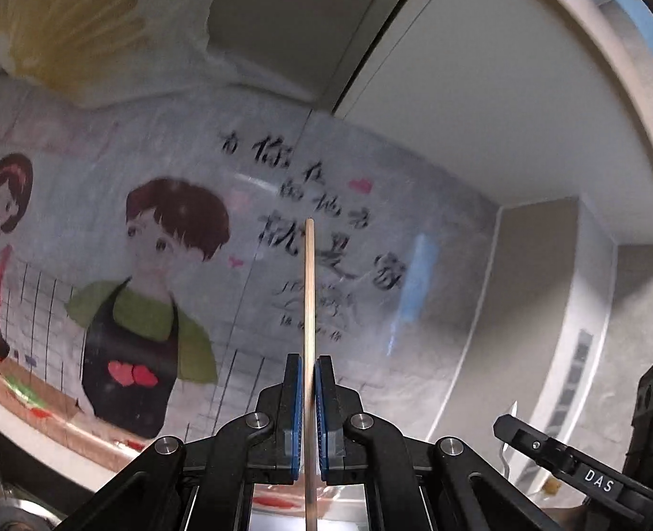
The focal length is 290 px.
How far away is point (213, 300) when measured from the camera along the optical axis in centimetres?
38.0

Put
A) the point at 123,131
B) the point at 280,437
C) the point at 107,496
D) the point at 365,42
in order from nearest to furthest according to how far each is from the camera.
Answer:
the point at 107,496
the point at 280,437
the point at 365,42
the point at 123,131

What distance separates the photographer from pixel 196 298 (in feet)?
1.226

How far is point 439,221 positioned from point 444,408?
33.9 centimetres

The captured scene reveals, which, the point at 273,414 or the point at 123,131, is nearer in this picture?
the point at 273,414

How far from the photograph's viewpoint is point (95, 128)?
326mm

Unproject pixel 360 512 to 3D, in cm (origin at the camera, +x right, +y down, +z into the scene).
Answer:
(7.7, 48.3, 42.4)

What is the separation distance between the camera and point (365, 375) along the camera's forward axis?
1.428 ft

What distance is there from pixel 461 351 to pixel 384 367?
16.2 cm

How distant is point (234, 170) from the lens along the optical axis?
0.386 metres

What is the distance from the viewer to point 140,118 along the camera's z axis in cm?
34.7

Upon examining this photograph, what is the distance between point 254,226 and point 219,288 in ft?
0.323

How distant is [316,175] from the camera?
415 mm

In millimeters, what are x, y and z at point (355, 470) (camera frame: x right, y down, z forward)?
(8, 52, 61)

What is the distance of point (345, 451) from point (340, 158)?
41.6 centimetres

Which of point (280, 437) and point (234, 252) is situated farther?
point (234, 252)

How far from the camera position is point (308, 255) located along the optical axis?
6.17 inches
